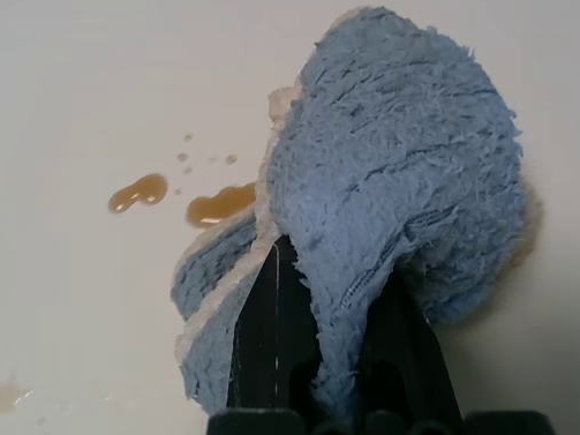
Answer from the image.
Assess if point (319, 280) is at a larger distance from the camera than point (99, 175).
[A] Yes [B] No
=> [B]
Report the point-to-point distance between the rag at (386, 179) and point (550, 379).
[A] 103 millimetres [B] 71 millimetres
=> [B]
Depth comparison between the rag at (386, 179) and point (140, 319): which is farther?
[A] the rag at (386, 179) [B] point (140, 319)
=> [B]
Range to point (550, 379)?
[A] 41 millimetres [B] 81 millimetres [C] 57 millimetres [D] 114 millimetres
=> [D]
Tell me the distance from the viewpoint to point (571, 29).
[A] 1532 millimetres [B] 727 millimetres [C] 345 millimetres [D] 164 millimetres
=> [D]
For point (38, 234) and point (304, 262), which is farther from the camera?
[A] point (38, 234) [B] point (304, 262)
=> [A]
